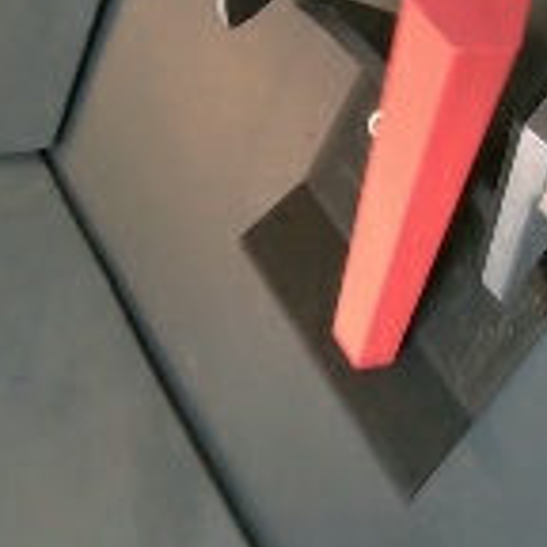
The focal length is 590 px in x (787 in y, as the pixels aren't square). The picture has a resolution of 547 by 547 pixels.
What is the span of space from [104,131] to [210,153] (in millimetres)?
97

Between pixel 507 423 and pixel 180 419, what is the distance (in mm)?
204

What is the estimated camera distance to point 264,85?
0.316m

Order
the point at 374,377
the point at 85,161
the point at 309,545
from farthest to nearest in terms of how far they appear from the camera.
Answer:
1. the point at 85,161
2. the point at 309,545
3. the point at 374,377

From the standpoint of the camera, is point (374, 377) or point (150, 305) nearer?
point (374, 377)

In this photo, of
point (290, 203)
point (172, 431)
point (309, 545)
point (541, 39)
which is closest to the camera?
point (541, 39)

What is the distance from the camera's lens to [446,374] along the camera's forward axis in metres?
0.263

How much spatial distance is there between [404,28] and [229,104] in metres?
0.198

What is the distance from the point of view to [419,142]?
15.7 centimetres

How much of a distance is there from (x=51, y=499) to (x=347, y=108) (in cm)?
24.8

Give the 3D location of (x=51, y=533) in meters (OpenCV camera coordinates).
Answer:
(-0.128, 0.113, 0.366)

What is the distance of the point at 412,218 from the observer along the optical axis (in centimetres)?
18.1

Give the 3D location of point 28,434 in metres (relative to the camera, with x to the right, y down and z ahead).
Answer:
(-0.148, 0.073, 0.384)

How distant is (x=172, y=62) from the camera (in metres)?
0.356

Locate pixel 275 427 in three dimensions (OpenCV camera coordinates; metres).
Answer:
(0.002, 0.065, 0.341)

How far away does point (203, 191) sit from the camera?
1.160 feet

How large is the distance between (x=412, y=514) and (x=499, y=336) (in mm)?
88

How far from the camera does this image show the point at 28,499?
14.70 inches

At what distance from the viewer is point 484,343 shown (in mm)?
250

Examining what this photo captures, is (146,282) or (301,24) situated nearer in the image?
(301,24)

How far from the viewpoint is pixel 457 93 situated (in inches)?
5.59

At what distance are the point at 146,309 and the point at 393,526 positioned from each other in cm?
19.0

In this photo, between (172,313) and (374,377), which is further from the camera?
(172,313)
